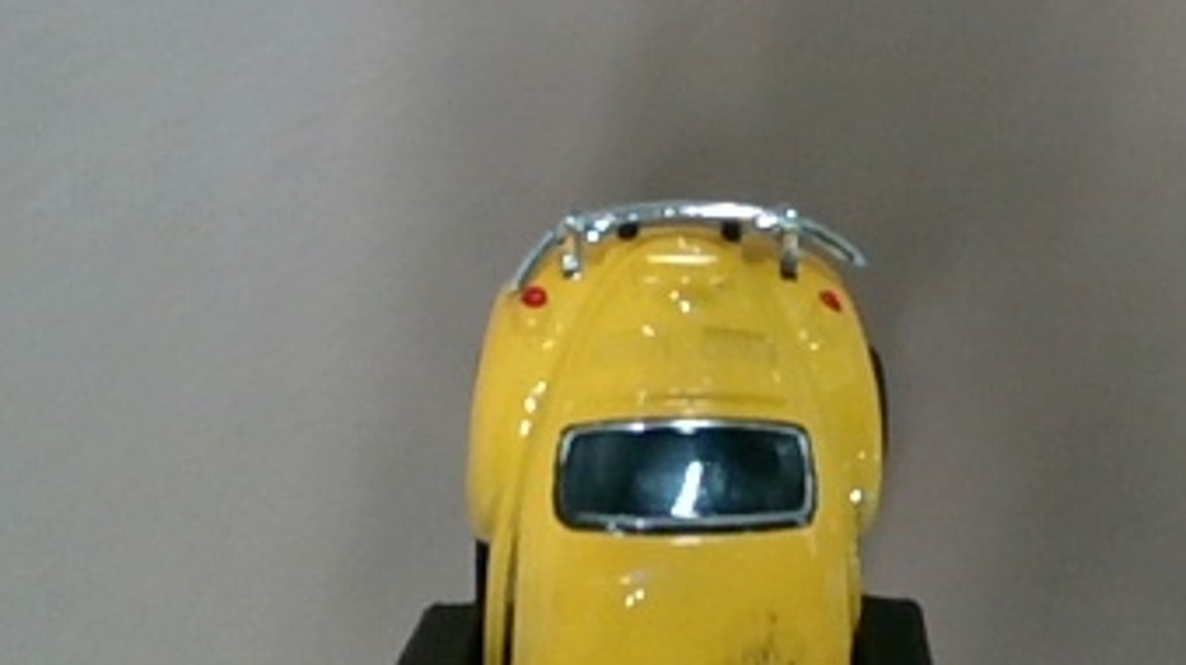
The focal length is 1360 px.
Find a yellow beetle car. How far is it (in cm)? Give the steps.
Pixel: (676, 418)
Opposite edges: (485, 593), (860, 598)
Size in the image = √((860 - 485)² + (598 - 593)²) = 375 px
Actual size ≈ 3.9 cm
Depth = focal length × actual size / size in the image = 1360 × 3.9 / 375 = 14.1 cm
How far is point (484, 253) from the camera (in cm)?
25.1
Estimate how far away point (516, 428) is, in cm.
14.5
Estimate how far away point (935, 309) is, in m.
0.271
